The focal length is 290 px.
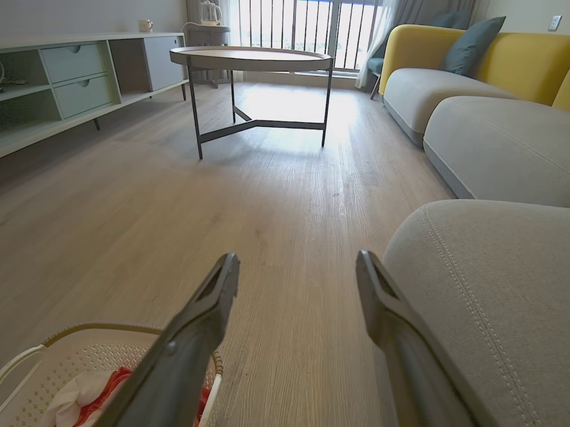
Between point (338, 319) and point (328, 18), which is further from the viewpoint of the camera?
point (328, 18)

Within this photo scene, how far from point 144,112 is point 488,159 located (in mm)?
2165

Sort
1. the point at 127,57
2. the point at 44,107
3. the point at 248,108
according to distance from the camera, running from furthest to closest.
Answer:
the point at 248,108 > the point at 127,57 > the point at 44,107

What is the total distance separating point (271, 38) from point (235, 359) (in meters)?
3.69

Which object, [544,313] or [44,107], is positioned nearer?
[544,313]

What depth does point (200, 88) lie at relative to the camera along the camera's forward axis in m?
3.00

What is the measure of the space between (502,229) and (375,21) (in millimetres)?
3652

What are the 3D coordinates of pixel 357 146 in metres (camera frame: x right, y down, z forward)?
(0.416, -0.381, 1.663)

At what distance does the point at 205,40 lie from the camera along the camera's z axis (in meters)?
2.92

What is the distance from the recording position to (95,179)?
126.6cm

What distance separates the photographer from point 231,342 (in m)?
0.63

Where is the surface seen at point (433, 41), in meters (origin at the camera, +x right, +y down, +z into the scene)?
(1.199, -1.398, 2.307)

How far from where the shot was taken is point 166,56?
2070 mm

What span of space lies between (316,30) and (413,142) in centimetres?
240.2

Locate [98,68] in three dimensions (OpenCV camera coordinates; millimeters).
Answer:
(-959, -746, 1511)

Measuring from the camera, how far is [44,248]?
89.4cm

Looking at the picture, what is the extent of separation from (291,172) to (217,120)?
37.77 inches

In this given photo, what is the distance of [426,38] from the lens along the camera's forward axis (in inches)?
91.11

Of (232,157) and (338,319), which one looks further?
(232,157)

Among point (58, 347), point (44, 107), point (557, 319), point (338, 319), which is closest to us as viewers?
point (557, 319)

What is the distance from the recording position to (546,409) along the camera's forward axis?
0.20 m

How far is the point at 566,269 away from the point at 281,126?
1452 millimetres

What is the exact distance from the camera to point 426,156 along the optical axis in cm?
155.3
